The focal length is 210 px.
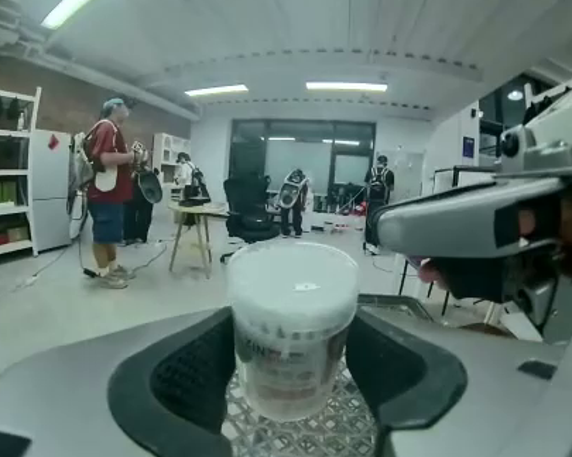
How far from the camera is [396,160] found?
12.584 ft

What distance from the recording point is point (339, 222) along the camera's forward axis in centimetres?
467.0

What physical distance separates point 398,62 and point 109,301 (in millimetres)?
4205

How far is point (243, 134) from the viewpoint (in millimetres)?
4877

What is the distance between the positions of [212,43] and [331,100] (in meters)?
2.816

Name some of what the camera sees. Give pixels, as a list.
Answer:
- cotton swab container [293,326]

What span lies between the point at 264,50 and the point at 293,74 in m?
0.765

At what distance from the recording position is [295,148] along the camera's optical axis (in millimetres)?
4776

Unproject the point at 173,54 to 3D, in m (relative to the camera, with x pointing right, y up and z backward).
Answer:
(-1.748, 2.622, -2.401)

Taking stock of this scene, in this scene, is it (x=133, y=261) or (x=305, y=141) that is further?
(x=305, y=141)

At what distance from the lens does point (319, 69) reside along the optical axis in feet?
9.249

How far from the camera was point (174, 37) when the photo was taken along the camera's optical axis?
1987 millimetres

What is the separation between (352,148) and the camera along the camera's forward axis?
14.993 ft

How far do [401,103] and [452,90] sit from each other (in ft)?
3.911

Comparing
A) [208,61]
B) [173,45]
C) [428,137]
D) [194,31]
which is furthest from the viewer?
[428,137]

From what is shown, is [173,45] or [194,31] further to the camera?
[173,45]

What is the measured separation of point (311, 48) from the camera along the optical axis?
2300 millimetres

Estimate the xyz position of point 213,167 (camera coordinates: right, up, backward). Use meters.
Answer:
(-1.791, 1.504, -4.980)
